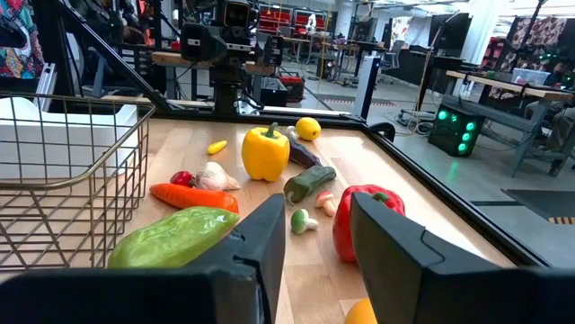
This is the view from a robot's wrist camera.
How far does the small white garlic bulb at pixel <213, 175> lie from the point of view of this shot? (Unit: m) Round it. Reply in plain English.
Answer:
Along the camera's viewing axis, the small white garlic bulb at pixel <213, 175> is 0.40 meters out.
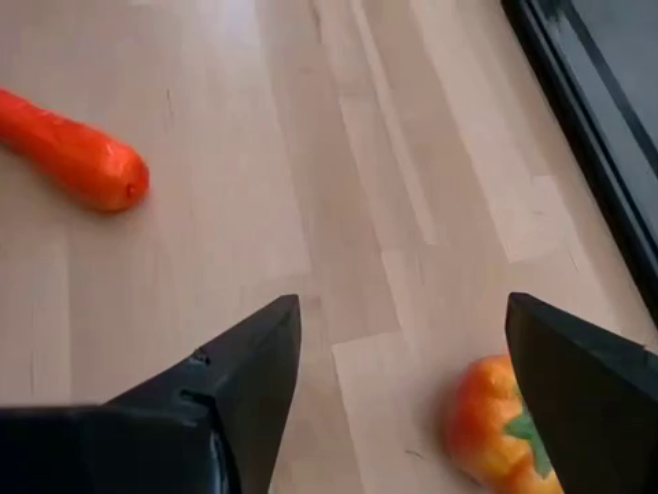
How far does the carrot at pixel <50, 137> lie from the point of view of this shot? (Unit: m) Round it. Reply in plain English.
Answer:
Along the camera's viewing axis, the carrot at pixel <50, 137> is 0.26 meters out.
